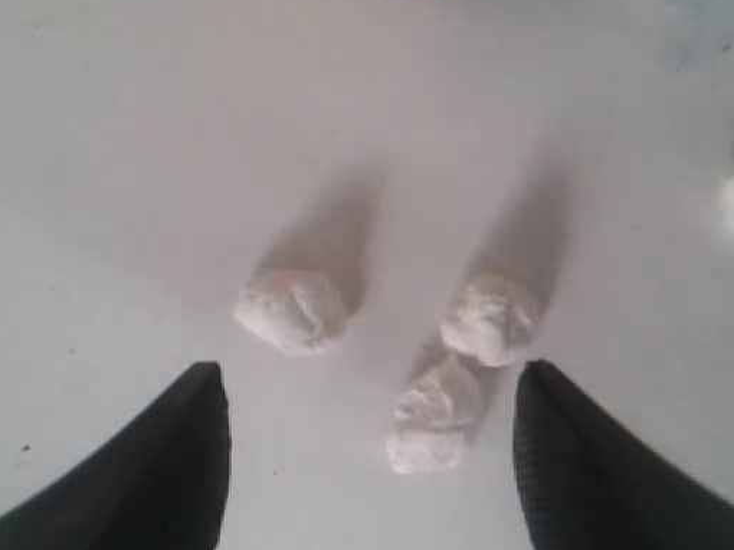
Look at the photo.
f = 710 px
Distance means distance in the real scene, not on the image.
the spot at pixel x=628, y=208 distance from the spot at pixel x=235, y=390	108 millimetres
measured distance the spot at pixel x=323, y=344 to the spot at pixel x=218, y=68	76 millimetres
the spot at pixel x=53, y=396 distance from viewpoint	184 millimetres
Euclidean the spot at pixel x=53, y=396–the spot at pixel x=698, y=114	177 millimetres
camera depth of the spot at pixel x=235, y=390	182 millimetres
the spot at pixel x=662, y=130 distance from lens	174 millimetres
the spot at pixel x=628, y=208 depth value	174 millimetres
